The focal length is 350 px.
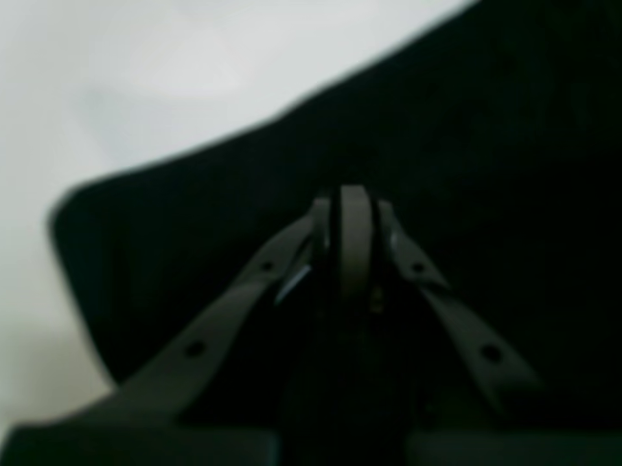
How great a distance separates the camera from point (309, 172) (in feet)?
0.615

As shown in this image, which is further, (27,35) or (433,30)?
(27,35)

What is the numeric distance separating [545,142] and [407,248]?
0.373 feet

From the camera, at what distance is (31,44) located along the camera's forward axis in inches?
10.56

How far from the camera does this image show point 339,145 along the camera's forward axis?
0.183m

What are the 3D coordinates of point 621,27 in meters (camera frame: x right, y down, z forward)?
(0.139, -0.093, 0.144)

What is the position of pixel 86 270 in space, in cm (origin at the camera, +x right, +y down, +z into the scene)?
(-10.5, 1.8, 17.6)

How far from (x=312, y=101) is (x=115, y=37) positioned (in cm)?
14.8

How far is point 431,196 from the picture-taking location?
170mm

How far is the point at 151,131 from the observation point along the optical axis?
0.753 feet

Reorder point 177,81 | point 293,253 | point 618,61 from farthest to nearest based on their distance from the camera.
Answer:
point 177,81 → point 618,61 → point 293,253

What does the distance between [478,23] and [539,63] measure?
35 mm

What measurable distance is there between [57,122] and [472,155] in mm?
271

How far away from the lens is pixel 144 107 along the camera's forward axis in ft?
0.759

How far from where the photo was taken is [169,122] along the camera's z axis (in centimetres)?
22.4

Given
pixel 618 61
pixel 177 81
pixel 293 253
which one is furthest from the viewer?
pixel 177 81

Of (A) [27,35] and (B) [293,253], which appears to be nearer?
(B) [293,253]

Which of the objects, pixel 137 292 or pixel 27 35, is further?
pixel 27 35

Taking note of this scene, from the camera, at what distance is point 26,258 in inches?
10.53

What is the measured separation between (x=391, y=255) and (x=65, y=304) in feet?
0.822

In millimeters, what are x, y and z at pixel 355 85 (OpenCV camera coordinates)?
(23, -76, 180)

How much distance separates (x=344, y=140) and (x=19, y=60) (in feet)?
0.841

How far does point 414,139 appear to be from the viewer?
0.172 meters
